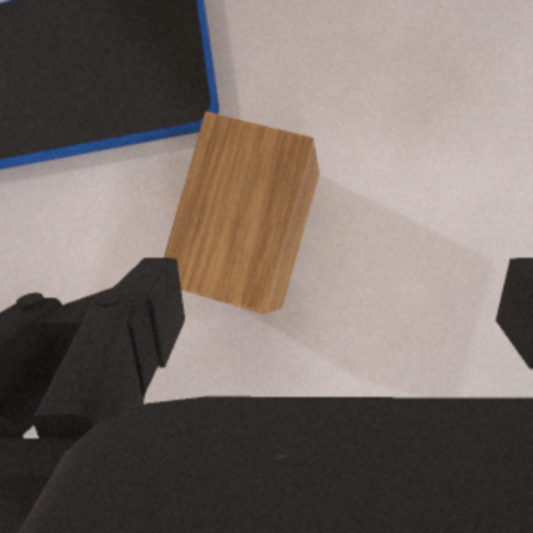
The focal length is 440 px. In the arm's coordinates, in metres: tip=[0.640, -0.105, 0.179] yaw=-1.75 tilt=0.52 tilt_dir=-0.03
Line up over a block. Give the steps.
Block: pixel (243, 212)
Spot straight below the gripper: (340, 289)
Error right in the image ≈ -0.032 m
Error up in the image ≈ 0.026 m
Image right, in the arm's axes = (cos(yaw), sin(yaw)) = (cos(-1.75), sin(-1.75)) = (-0.178, -0.984)
Image up, in the arm's axes = (-sin(yaw), cos(yaw)) = (0.984, -0.178)
Move = error right × image right + error up × image up = -0.032 × (-0.178, -0.984) + 0.026 × (0.984, -0.178) = (0.031, 0.027) m
Target = tip + move = (0.640, -0.105) + (0.031, 0.027) = (0.671, -0.078) m
Distance to move = √(0.031² + 0.027²) = 0.041 m
Lined up before the move (within 0.02 m)? 0.041 ≥ 0.02, so no
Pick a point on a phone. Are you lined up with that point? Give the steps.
Phone: pixel (42, 83)
Spot straight below the gripper: (340, 289)
Error right in the image ≈ -0.135 m
Error up in the image ≈ 0.094 m
Image right, in the arm's axes = (cos(yaw), sin(yaw)) = (cos(-1.75), sin(-1.75)) = (-0.178, -0.984)
Image up, in the arm's axes = (-sin(yaw), cos(yaw)) = (0.984, -0.178)
Move = error right × image right + error up × image up = -0.135 × (-0.178, -0.984) + 0.094 × (0.984, -0.178) = (0.117, 0.116) m
Target = tip + move = (0.640, -0.105) + (0.117, 0.116) = (0.757, 0.011) m
Distance to move = √(0.117² + 0.116²) = 0.165 m
Lined up (within 0.02 m)? 0.165 ≥ 0.02, so no
